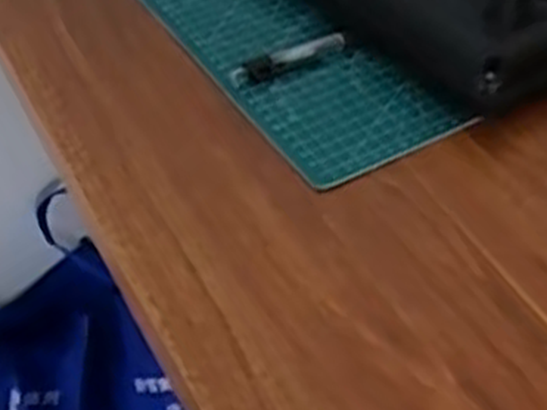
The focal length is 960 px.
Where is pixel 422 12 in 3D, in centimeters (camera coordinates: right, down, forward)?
(9.8, -12.7, 62.5)

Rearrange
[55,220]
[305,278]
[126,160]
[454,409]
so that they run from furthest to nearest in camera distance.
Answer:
1. [55,220]
2. [126,160]
3. [305,278]
4. [454,409]

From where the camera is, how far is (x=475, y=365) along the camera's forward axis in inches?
18.49

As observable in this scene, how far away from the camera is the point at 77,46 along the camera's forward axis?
0.639 metres

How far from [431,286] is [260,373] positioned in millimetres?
102

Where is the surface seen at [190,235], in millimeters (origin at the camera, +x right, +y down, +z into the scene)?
(-45, 16, 530)

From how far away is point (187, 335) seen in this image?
0.483m

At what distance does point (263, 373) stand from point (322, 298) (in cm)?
5.2

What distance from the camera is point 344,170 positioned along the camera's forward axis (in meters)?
0.562

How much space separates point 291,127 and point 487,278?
0.512ft

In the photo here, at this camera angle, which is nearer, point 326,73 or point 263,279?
point 263,279

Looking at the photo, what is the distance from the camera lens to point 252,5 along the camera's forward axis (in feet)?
2.211

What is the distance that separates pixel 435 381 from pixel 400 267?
0.226 feet

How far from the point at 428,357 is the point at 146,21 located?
1.075 ft

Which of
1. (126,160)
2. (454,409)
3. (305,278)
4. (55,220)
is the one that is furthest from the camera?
(55,220)

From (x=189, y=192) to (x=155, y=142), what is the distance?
0.165ft

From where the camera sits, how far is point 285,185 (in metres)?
0.555

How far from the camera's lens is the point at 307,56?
629 mm

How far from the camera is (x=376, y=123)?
0.591 m

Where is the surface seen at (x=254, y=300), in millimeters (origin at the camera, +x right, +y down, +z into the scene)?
(-10, 49, 499)

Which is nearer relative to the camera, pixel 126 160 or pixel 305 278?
pixel 305 278

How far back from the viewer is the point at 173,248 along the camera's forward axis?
0.523 metres

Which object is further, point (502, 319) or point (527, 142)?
point (527, 142)
